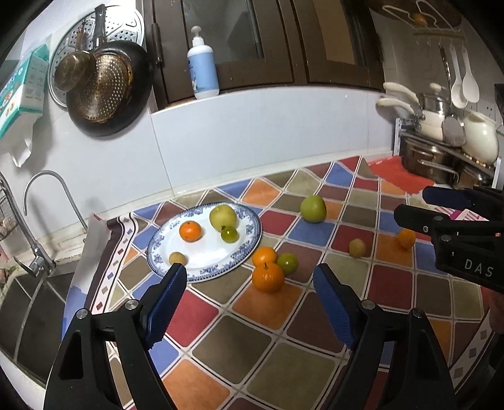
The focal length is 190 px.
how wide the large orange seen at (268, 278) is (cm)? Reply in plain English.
That'd be about 4.0 cm.
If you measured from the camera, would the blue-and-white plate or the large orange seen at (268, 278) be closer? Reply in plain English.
The nearer one is the large orange.
